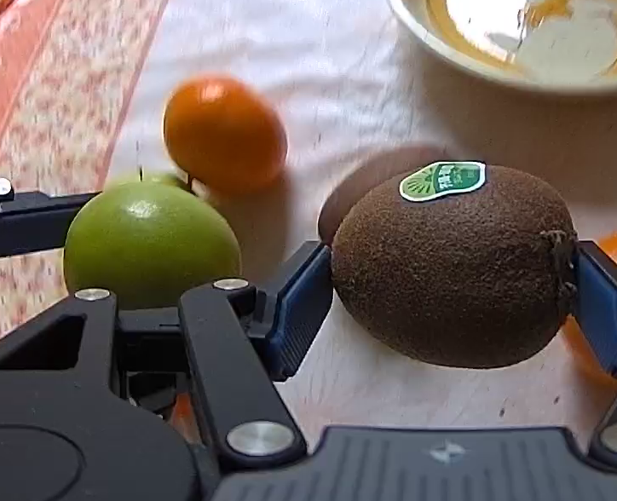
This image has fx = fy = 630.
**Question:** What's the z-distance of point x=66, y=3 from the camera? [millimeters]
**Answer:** 452

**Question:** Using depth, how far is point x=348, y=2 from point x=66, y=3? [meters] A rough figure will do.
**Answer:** 0.24

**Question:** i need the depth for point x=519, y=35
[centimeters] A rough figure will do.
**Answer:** 30

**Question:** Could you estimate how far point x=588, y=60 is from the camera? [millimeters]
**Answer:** 277

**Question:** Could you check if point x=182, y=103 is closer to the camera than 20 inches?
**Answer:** Yes

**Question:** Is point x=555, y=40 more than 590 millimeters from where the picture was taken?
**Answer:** No

